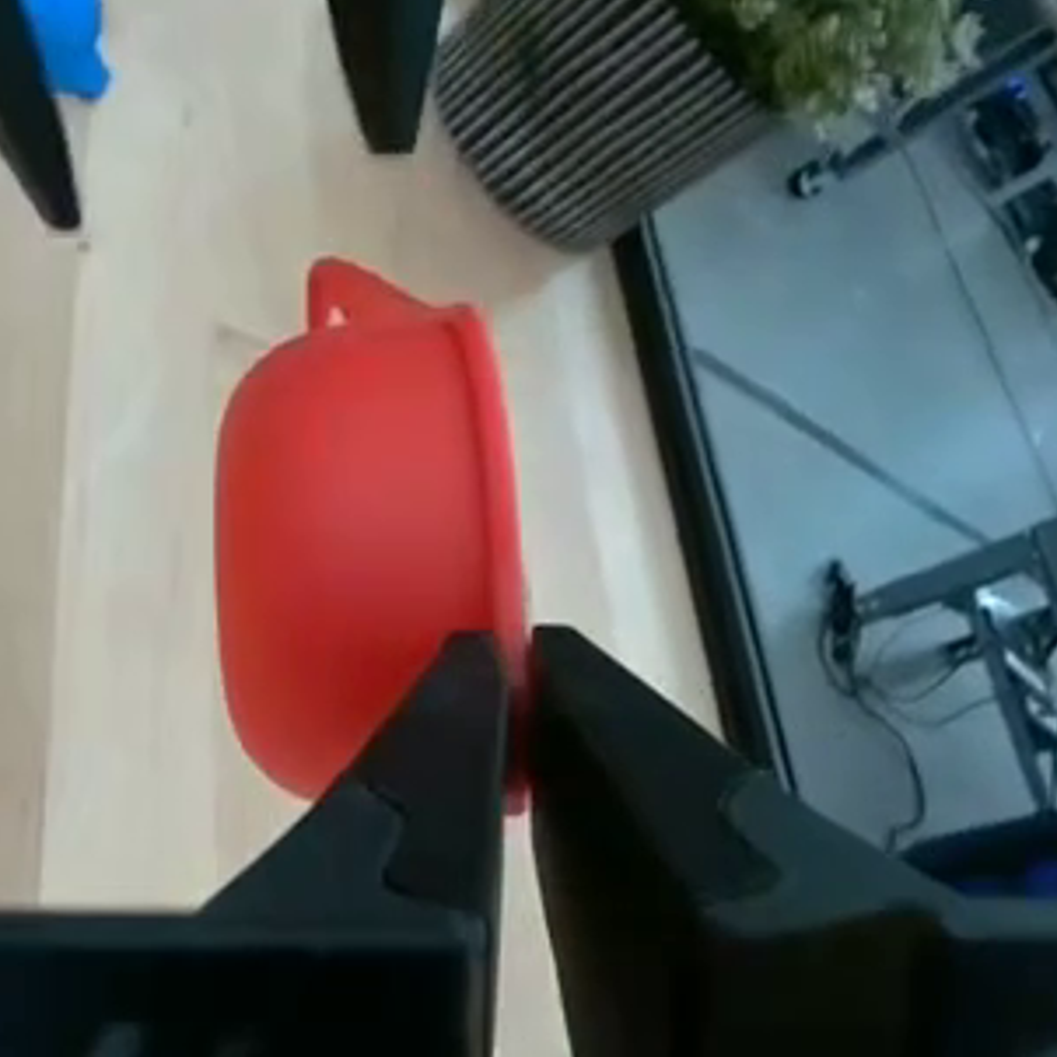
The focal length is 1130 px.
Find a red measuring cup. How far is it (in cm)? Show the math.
Location: (369, 523)
Endpoints: (219, 536), (515, 511)
Size in pixels = sqrt((515 - 219)^2 + (536 - 511)^2) = 297 px
Actual size: about 3.3 cm
Depth = focal length * actual size / size in pixels = 1130 * 3.3 / 297 = 12.6 cm
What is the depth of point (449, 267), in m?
0.467
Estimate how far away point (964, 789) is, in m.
2.830
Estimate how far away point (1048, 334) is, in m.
5.129
